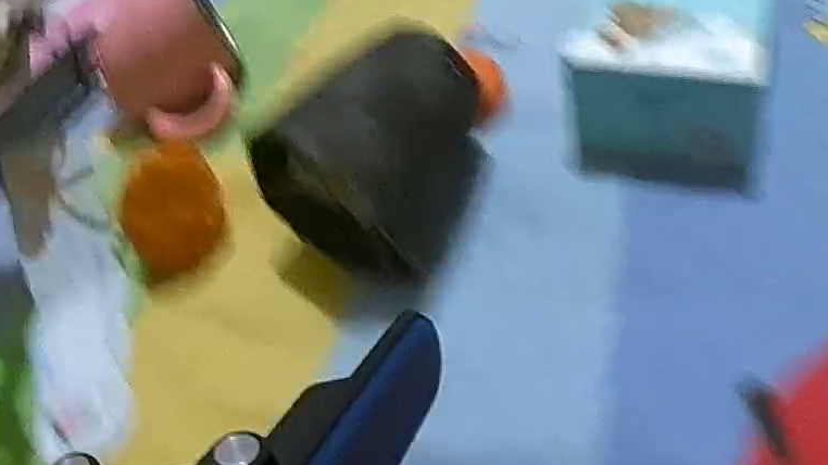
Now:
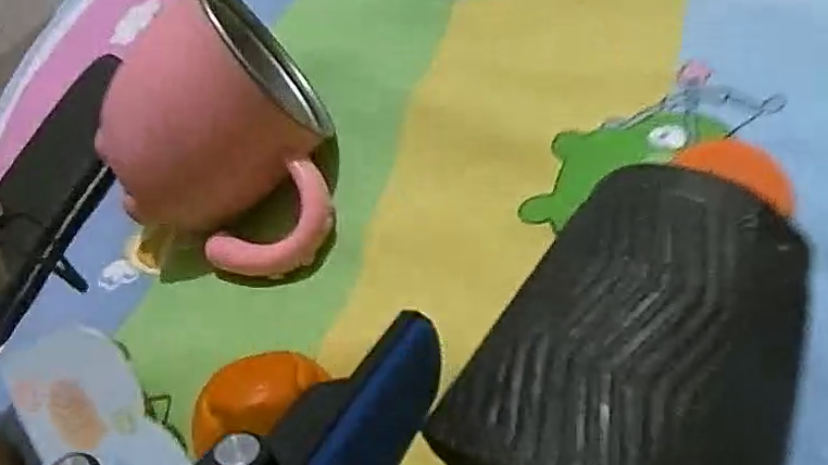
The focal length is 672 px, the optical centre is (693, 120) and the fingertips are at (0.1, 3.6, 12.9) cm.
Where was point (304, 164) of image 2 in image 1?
[222, 73]
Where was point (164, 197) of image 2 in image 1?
[129, 79]
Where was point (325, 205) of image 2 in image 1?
[230, 101]
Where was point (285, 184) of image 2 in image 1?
[207, 84]
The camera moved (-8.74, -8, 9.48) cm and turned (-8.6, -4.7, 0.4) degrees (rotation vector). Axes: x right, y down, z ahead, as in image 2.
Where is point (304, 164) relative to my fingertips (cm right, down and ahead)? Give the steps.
Match in image 1: (222, 73)
Lens distortion: too large to triangulate
Depth by eye ~ 19.3 cm
Right of the camera ~ -12.7 cm
Down from the camera ~ 1.4 cm
Offset = (right, down, depth) - fingertips = (-12.7, 1.4, 19.3) - (0.1, 3.6, 12.9) = (-12.8, -2.2, 6.4) cm
Would closing now pinch that exact spot? no
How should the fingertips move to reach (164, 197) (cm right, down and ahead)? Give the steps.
Match in image 1: (129, 79)
Lens distortion: too large to triangulate
Depth by eye ~ 16.7 cm
Right of the camera ~ -17.2 cm
Down from the camera ~ 2.5 cm
Offset = (right, down, depth) - fingertips = (-17.2, 2.5, 16.7) - (0.1, 3.6, 12.9) = (-17.3, -1.1, 3.8) cm
Would closing now pinch that exact spot? no
